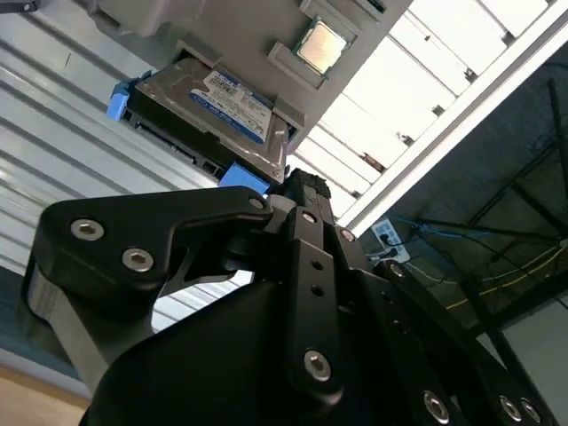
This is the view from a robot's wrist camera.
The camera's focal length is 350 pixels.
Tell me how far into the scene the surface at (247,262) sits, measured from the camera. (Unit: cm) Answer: 11.4 cm.
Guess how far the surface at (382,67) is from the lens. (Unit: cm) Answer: 32.7 cm.
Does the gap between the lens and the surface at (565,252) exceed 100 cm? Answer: Yep.
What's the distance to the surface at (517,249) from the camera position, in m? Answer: 1.410 m.
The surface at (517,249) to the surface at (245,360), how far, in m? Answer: 1.654 m.
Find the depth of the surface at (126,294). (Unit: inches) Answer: 2.7 in.
